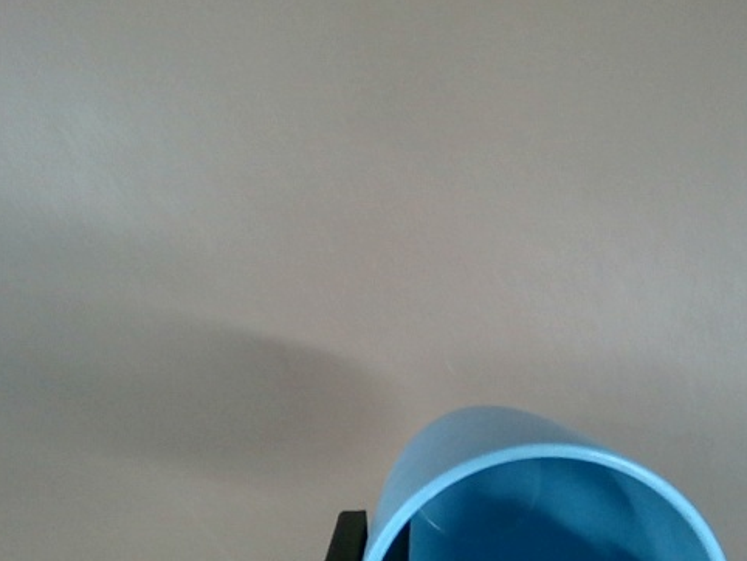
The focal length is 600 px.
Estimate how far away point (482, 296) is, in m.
0.32
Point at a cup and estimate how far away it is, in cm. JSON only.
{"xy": [516, 504], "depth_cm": 22.8}
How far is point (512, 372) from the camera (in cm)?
32.0
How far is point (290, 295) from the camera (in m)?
0.31
